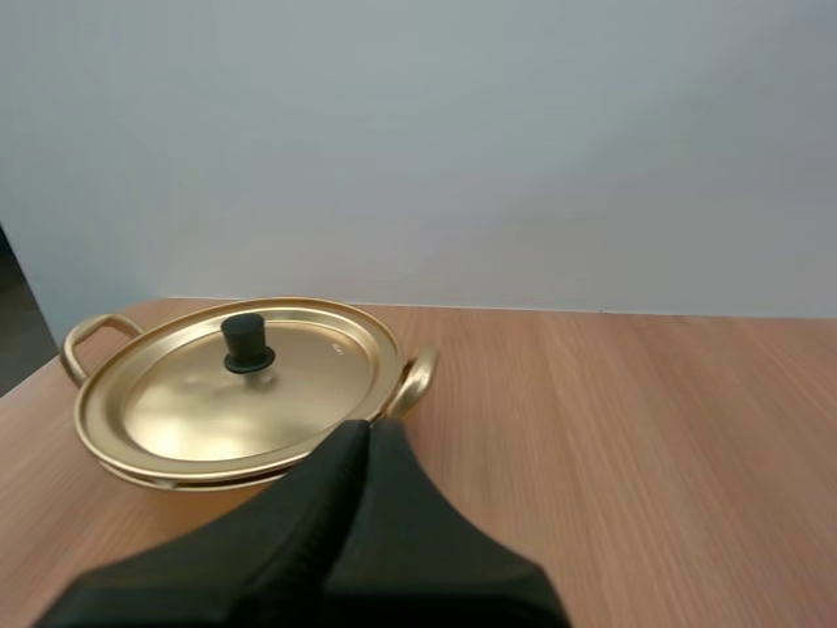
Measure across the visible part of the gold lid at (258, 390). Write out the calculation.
Actual span ~ 17.5 cm
Endpoints: (76, 411), (432, 372)
Apparent span = sqrt((432 - 76)**2 + (411 - 372)**2) = 358 px
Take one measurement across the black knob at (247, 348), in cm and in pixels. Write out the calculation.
Actual span ~ 3.2 cm
Endpoints: (242, 314), (251, 372)
Apparent span = sqrt((251 - 242)**2 + (372 - 314)**2) = 59 px
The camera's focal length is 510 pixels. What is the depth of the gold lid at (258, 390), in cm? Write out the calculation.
Depth = focal length * actual span / apparent span = 510 * 17.5 / 358 = 24.9 cm
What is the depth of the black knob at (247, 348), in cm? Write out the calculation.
Depth = focal length * actual span / apparent span = 510 * 3.2 / 59 = 27.7 cm
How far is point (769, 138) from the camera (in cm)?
41.2
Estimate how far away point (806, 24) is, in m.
0.37
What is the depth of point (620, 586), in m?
0.25
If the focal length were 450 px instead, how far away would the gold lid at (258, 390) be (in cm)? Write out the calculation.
Depth = focal length * actual span / apparent span = 450 * 17.5 / 358 = 22.0 cm
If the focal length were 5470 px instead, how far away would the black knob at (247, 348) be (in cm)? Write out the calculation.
Depth = focal length * actual span / apparent span = 5470 * 3.2 / 59 = 296.7 cm
